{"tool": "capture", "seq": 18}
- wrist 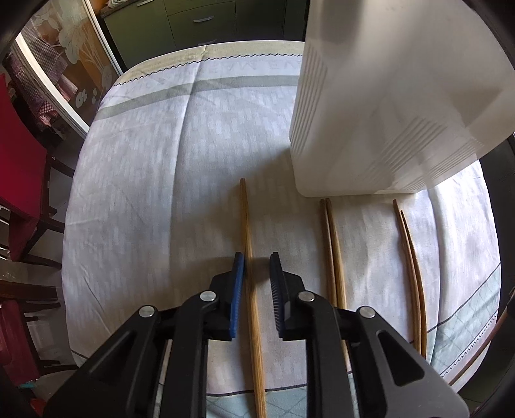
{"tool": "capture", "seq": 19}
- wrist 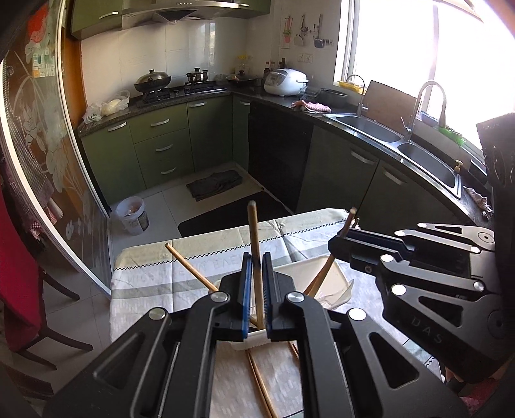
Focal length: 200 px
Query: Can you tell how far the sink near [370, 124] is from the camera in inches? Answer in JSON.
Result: {"value_in": 39}
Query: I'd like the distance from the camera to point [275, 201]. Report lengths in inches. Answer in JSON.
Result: {"value_in": 62}
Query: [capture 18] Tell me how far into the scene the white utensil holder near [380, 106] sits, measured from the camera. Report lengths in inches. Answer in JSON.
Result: {"value_in": 2}
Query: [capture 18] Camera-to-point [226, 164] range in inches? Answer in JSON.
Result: {"value_in": 6}
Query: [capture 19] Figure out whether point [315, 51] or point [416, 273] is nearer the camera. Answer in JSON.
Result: {"value": "point [416, 273]"}
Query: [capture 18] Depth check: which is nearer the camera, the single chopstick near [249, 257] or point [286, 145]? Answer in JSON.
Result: {"value": "single chopstick near [249, 257]"}
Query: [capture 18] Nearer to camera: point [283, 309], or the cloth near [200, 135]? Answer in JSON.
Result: {"value": "point [283, 309]"}
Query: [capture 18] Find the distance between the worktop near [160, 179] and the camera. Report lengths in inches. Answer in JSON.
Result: {"value_in": 6}
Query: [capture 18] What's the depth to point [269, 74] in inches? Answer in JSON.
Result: {"value_in": 7}
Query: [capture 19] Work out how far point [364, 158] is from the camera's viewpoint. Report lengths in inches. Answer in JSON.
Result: {"value_in": 30}
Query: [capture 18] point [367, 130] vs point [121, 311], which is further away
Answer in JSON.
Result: {"value": "point [121, 311]"}
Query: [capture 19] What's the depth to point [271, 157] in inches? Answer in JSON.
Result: {"value_in": 54}
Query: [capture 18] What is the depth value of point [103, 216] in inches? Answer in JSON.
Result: {"value_in": 5}
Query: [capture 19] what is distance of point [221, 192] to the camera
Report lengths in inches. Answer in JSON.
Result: {"value_in": 66}
